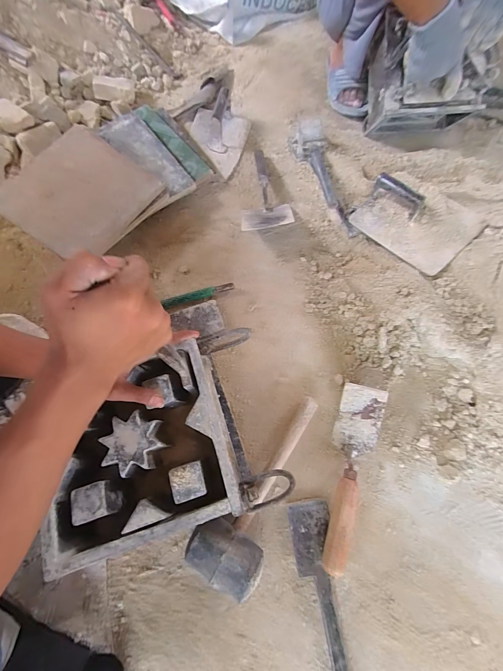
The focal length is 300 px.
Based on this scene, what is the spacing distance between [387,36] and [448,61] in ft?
0.597

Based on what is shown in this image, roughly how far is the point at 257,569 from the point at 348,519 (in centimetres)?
14.2

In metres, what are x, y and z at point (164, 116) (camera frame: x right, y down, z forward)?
(-0.217, -0.549, 0.746)

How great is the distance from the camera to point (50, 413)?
0.759ft

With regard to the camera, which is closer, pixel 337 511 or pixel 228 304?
pixel 337 511

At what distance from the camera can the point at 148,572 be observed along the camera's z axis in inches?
17.18

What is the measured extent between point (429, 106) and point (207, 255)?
1.972 ft

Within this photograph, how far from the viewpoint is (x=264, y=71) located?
866mm

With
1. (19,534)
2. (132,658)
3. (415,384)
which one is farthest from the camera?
(415,384)

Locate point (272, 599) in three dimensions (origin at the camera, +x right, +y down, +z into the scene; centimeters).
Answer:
(3.0, 37.5, 42.2)

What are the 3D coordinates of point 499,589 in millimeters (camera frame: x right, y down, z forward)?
(357, 367, 429)

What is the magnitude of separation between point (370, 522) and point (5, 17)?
4.142 feet

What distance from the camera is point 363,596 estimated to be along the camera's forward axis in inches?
16.69

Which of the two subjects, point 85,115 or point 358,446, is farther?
point 85,115

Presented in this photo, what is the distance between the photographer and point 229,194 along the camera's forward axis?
2.311 feet

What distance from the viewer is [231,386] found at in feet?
1.764

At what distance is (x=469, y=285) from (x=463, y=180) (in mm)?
357

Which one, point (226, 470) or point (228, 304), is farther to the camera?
point (228, 304)

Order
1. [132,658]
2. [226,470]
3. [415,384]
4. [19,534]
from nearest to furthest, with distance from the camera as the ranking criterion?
1. [19,534]
2. [226,470]
3. [132,658]
4. [415,384]

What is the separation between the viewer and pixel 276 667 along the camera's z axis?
394 mm

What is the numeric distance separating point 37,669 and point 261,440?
383 millimetres

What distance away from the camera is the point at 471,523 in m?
0.462

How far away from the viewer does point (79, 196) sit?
603 mm
